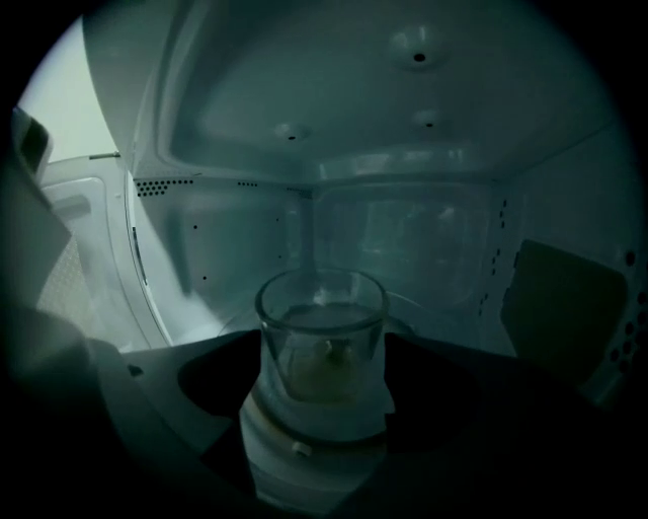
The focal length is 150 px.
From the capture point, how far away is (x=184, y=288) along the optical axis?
0.135 metres

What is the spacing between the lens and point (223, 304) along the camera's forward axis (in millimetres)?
179

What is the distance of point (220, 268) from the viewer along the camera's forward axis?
0.172 metres

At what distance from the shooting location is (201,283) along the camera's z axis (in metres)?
0.154

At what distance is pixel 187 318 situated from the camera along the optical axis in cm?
13.9

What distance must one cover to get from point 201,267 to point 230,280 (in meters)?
0.042

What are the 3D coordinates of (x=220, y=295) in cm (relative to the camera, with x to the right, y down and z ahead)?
(-13.6, 4.8, 17.5)

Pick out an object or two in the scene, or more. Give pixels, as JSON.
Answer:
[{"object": "clear glass cup", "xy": [322, 341]}]

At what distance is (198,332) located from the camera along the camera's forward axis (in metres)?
0.150

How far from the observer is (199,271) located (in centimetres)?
15.1

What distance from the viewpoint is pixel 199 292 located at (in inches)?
5.99

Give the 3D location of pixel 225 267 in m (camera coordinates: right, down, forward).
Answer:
(-0.128, 0.011, 0.178)
